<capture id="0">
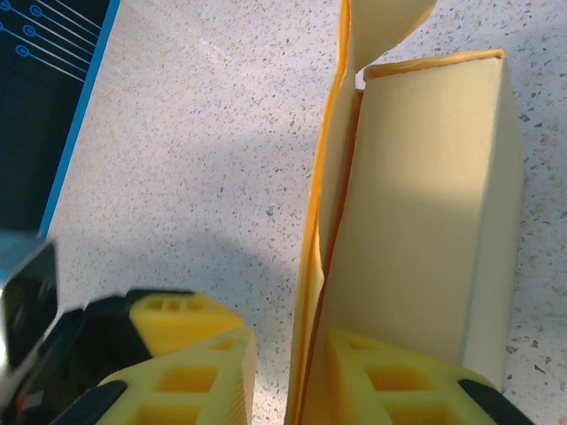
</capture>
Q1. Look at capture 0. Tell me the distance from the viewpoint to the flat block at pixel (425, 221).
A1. 8.5 cm

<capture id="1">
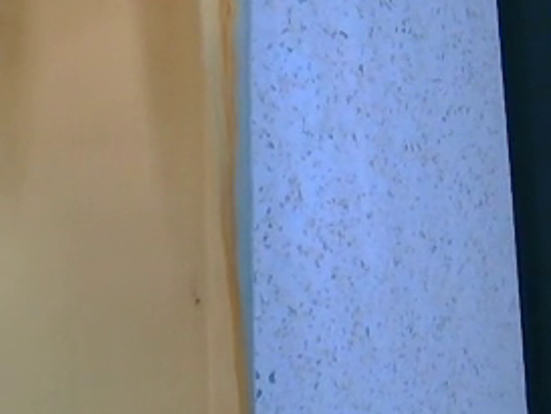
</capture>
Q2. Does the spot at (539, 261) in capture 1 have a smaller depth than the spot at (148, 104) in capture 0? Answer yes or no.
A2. No

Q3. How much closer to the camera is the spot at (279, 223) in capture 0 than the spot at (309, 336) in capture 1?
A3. 4.4 cm

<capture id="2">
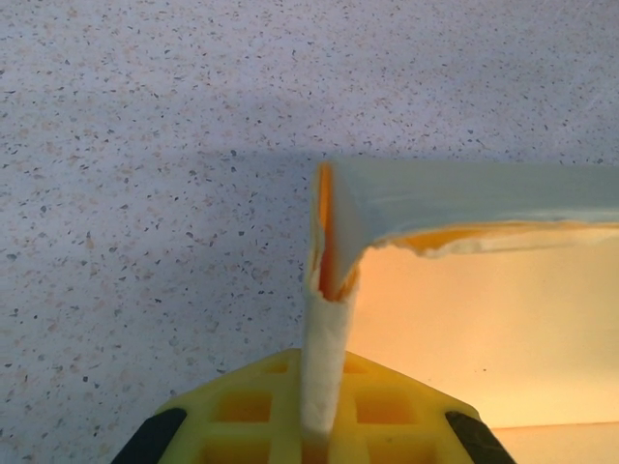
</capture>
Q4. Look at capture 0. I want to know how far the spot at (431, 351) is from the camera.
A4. 7.8 cm

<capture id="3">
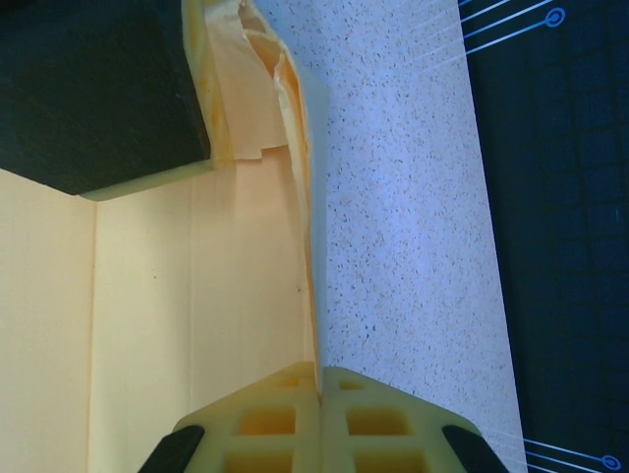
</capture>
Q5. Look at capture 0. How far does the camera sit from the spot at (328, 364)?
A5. 8.6 cm

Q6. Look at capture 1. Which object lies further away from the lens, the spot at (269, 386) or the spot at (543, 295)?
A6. The spot at (543, 295)

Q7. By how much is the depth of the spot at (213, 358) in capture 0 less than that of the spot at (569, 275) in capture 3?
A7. 36.3 cm

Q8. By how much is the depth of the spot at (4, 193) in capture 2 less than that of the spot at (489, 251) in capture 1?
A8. 27.2 cm

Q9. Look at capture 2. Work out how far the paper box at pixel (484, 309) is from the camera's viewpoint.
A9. 10.5 cm

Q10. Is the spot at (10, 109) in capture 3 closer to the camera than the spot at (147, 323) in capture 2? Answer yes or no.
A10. Yes

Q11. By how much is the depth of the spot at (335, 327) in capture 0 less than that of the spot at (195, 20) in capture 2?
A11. 17.5 cm

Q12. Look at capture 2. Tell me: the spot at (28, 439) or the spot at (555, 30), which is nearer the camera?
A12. The spot at (28, 439)

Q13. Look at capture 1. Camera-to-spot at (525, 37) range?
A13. 48.0 cm

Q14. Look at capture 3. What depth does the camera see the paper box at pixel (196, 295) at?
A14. 16.4 cm

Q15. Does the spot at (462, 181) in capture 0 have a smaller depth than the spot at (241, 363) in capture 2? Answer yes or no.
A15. Yes

